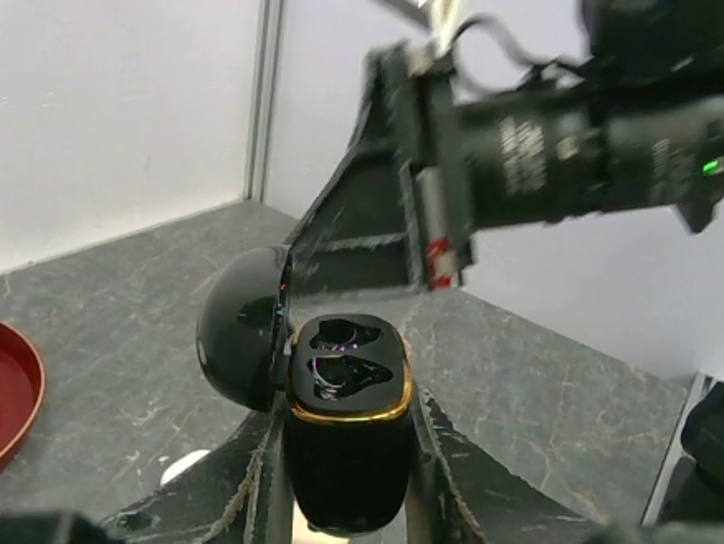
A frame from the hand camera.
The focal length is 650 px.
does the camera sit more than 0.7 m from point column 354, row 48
yes
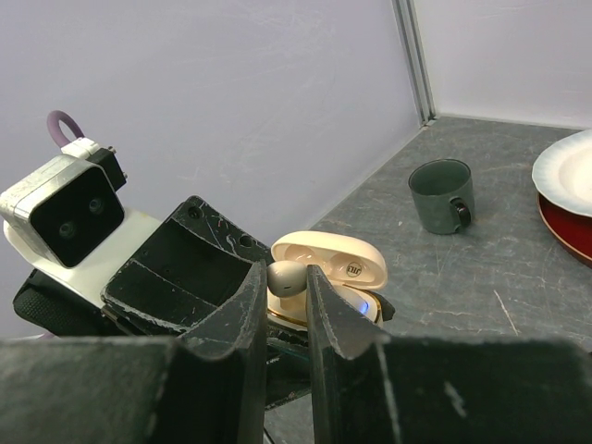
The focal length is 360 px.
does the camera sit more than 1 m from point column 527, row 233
no
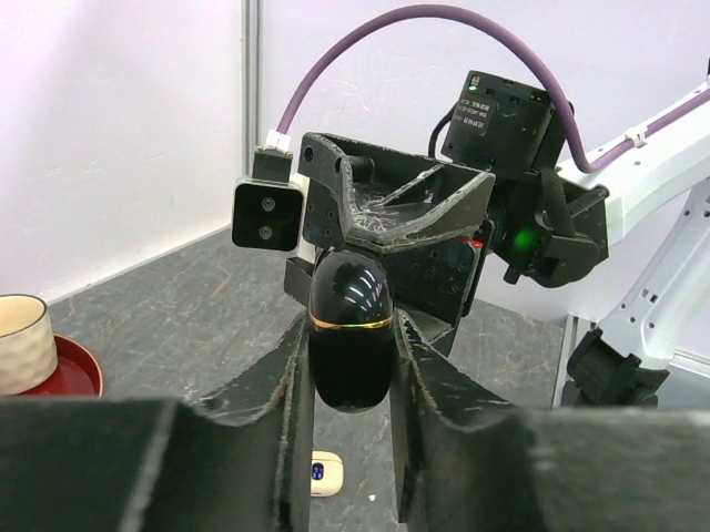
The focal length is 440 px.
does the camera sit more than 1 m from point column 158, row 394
no
